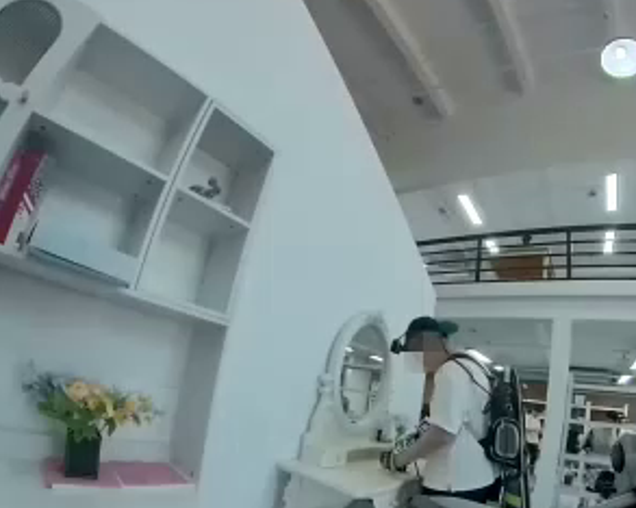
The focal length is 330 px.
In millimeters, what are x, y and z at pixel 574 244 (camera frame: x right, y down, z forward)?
(3617, -338, 3933)

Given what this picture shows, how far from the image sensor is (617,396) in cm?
333.5

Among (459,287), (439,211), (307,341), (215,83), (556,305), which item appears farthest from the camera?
(439,211)

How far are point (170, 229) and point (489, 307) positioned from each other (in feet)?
13.43

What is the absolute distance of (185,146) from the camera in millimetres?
989

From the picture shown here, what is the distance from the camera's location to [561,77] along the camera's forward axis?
4.33 metres

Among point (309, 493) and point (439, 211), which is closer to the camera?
point (309, 493)

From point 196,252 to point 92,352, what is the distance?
48.9cm

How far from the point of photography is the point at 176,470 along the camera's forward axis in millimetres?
893

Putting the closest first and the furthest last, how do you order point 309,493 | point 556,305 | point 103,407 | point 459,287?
1. point 103,407
2. point 309,493
3. point 556,305
4. point 459,287

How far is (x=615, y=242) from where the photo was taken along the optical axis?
360.2cm

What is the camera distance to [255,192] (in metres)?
1.20

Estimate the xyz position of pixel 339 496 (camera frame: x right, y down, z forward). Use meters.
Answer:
(0.053, 0.929, 1.046)

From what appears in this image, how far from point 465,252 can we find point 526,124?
238.1 centimetres

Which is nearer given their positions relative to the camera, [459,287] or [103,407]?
[103,407]

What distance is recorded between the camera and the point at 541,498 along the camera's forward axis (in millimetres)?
2497

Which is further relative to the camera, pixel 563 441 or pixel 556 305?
pixel 556 305

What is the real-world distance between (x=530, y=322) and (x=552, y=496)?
226.3 centimetres

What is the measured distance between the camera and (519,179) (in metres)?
4.97

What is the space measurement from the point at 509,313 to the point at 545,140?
303.8 centimetres

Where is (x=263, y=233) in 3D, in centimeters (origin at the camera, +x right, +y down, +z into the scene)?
(-23.3, -9.1, 146.4)

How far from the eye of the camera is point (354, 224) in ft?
6.44

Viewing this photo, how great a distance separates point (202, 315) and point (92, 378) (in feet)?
1.32
